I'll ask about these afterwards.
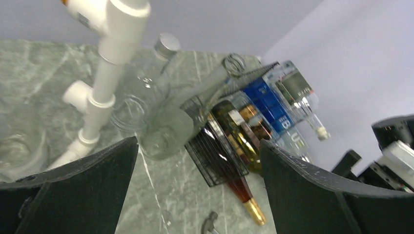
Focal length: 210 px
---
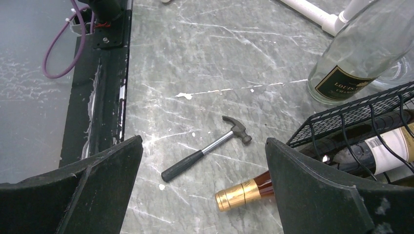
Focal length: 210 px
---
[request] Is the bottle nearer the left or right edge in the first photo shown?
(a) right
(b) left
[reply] (b) left
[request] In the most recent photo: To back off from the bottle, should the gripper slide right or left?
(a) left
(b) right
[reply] (a) left
